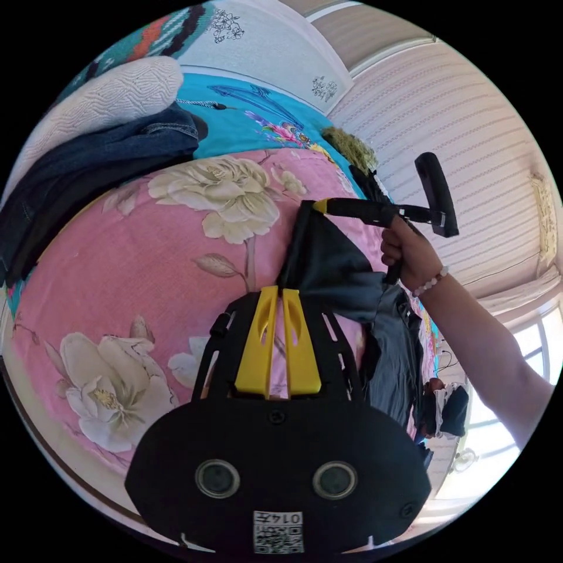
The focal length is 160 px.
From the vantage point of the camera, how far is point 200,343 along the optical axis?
116mm

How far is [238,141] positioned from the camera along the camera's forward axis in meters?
0.23

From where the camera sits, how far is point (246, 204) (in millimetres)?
190

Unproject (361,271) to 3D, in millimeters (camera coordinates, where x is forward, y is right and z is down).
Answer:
(297, 152, -30)

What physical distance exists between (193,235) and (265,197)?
12.9 cm

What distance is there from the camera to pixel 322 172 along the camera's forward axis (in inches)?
14.63

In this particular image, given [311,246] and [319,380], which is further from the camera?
[311,246]

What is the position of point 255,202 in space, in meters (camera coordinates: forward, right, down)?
(0.202, -0.037, -0.113)

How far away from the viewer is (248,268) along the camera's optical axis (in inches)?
6.48

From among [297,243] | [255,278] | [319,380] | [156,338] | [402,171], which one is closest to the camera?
[319,380]

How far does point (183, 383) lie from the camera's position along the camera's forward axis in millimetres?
99

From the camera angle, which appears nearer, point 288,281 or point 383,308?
point 288,281

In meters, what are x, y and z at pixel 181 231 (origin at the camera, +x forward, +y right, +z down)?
(0.130, -0.093, -0.051)

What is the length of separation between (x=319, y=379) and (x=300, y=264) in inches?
6.40

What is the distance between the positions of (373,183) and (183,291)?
0.82 metres

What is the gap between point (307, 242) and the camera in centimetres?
22.7

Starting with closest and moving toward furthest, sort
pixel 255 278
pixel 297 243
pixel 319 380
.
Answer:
pixel 319 380 < pixel 255 278 < pixel 297 243

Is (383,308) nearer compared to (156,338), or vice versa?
(156,338)

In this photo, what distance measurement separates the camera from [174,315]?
4.31 inches

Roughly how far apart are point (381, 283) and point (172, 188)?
0.41 metres

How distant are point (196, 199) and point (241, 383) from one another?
0.581 feet

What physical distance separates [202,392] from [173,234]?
0.13 meters

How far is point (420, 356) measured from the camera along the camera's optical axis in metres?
0.45
